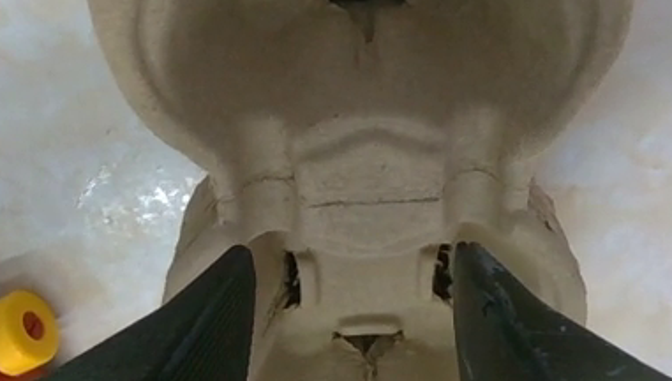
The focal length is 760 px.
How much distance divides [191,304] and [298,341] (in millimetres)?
134

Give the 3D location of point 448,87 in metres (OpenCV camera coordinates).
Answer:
(0.025, -0.023, 0.168)

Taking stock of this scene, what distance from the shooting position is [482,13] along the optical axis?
173mm

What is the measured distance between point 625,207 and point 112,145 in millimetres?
177

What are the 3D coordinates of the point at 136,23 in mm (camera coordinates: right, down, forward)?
(-38, -32, 147)

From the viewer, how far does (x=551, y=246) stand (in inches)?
6.99

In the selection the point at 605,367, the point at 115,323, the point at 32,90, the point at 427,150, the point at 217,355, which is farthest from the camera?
the point at 115,323

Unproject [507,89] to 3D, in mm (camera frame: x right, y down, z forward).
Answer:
(38, -23, 167)

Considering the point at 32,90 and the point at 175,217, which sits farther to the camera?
the point at 175,217

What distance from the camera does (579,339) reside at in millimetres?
95

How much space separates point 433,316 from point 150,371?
16.3 centimetres

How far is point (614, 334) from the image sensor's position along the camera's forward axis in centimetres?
29.6

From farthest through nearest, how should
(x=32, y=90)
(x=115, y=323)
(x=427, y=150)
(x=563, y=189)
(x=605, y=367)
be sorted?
(x=115, y=323) → (x=563, y=189) → (x=32, y=90) → (x=427, y=150) → (x=605, y=367)

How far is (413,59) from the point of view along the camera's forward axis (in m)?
0.171

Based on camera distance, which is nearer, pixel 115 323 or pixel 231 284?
pixel 231 284

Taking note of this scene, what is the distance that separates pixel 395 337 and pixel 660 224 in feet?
0.350

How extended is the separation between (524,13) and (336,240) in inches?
2.57

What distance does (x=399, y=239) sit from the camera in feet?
0.579

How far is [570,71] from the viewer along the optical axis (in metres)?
0.156

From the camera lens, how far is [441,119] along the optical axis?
0.165 meters

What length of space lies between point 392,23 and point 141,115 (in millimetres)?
62

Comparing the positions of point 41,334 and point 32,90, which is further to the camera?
point 41,334

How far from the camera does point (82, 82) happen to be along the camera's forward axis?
0.238 meters
